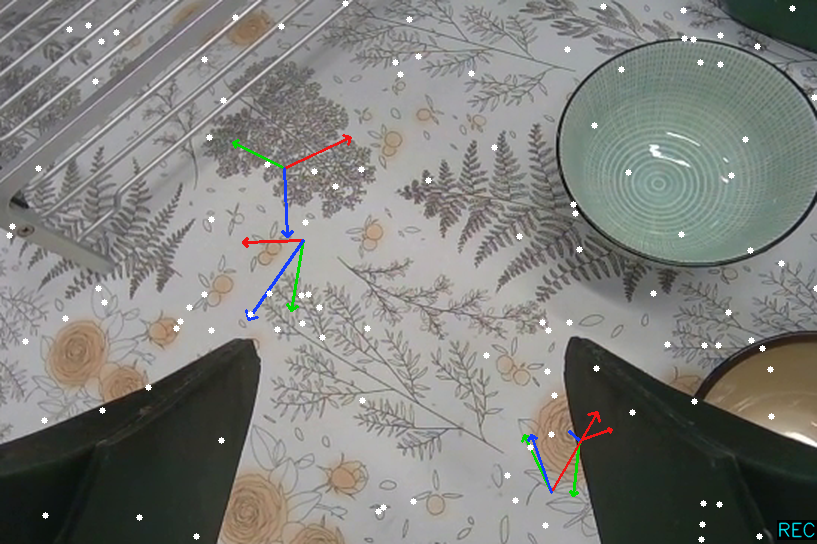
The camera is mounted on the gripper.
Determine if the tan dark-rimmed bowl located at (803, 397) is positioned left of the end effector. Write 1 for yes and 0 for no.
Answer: 0
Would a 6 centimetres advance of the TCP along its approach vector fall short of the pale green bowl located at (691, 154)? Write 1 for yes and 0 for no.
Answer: 1
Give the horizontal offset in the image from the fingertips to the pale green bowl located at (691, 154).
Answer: Right: 14.1 centimetres.
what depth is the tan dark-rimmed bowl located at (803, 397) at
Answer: 24.4 centimetres.
